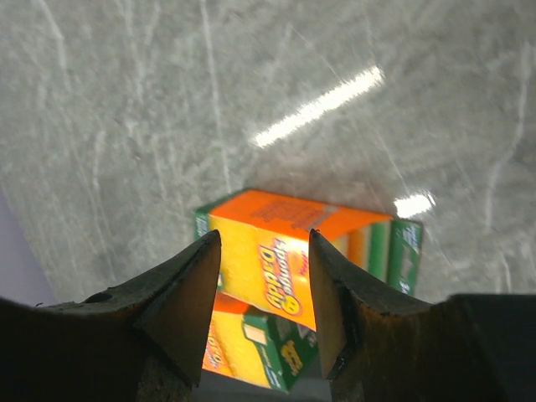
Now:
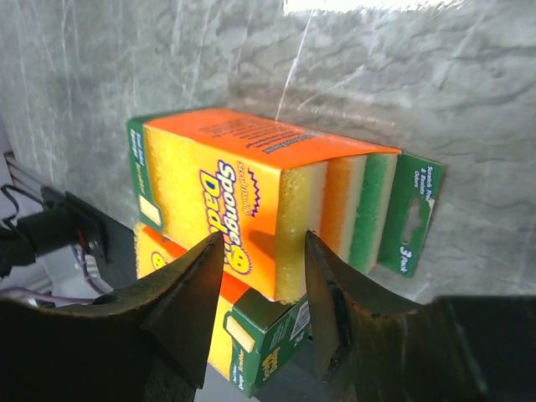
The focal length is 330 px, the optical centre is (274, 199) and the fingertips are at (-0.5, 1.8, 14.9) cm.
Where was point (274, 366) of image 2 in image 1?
[298, 362]
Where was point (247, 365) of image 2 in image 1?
[271, 358]
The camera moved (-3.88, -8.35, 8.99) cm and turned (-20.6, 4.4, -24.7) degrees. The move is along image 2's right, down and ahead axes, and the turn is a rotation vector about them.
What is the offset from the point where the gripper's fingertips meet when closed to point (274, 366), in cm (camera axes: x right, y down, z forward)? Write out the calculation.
Match in image 1: (298, 362)
Lens distortion: small
With the camera's turn undone = (298, 362) rotated by (20.6, -4.4, 24.7) degrees = (232, 226)
Shift in y = 226 − 366 = -140 px
Pixels from centre = 226 − 199 = 27 px
Depth = (focal length × move down − pixels from centre × move ahead) / shift = (330 × (-8.35) − 27 × 8.99) / (-140) = (-2755.5 − 242.73) / (-140) = -2998.23 / (-140) = 21.4 cm
Right of the camera = (x − centre x) × depth / focal length = (274 − 274) × 21.4 / 330 = 0.0 cm
Down from the camera = (y − centre y) × depth / focal length = (366 − 199) × 21.4 / 330 = 10.8 cm
From the fingertips = (right, down, depth) − fingertips = (0.0, 10.8, 21.4) − (-0.5, 1.8, 14.9) = (0.5, 9.0, 6.5) cm
Would the fingertips close on that exact spot? no
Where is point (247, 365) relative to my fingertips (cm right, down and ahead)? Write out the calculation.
Match in image 1: (271, 358)
Lens distortion: small
With the camera's turn undone = (271, 358) rotated by (20.6, -4.4, 24.7) degrees = (211, 213)
Shift in y = 213 − 365 = -152 px
Pixels from centre = 213 − 199 = 14 px
Depth = (focal length × move down − pixels from centre × move ahead) / shift = (330 × (-8.35) − 14 × 8.99) / (-152) = (-2755.5 − 125.86) / (-152) = -2881.36 / (-152) = 19.0 cm
Right of the camera = (x − centre x) × depth / focal length = (247 − 274) × 19.0 / 330 = -1.6 cm
Down from the camera = (y − centre y) × depth / focal length = (365 − 199) × 19.0 / 330 = 9.6 cm
From the fingertips = (right, down, depth) − fingertips = (-1.6, 9.6, 19.0) − (-0.5, 1.8, 14.9) = (-1.1, 7.8, 4.1) cm
Would the fingertips close on that exact spot? no
